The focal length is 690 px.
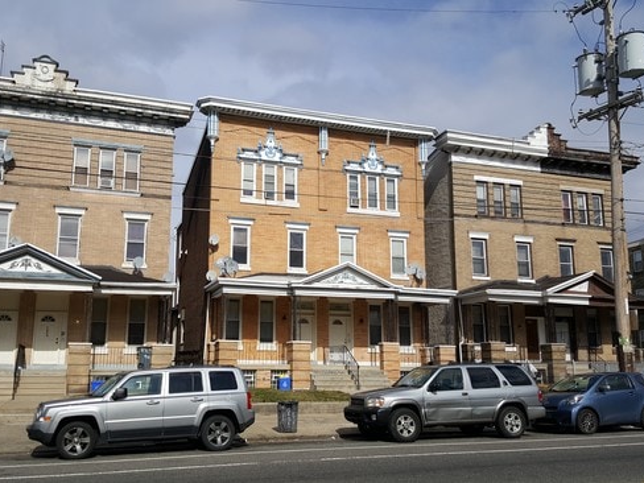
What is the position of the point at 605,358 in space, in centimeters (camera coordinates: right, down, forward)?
(1349, 557, 3311)

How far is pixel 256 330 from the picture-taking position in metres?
27.6

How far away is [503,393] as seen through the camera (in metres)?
16.5

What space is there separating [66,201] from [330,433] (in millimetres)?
14817

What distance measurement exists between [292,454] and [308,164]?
17.9 m

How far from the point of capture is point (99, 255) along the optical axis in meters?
26.3

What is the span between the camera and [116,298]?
2629 cm

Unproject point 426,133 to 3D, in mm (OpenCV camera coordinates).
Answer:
(4752, -4875, 31337)

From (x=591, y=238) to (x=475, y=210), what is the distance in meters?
6.72

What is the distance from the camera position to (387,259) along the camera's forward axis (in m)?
30.3

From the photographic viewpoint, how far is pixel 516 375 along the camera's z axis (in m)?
17.0

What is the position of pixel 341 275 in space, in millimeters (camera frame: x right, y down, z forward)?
(751, 1323, 27126)

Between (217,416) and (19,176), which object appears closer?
(217,416)

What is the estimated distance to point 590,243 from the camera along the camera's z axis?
1344 inches

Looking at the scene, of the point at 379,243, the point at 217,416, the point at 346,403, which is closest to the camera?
the point at 217,416

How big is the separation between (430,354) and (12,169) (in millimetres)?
17871

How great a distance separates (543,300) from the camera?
98.8 feet

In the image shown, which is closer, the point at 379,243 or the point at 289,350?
the point at 289,350

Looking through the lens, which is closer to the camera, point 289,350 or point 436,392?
point 436,392

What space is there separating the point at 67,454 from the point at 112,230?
47.8 ft

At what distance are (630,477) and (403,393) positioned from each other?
581 centimetres

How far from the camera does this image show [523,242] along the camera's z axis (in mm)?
32857

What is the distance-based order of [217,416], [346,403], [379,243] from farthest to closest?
[379,243] → [346,403] → [217,416]
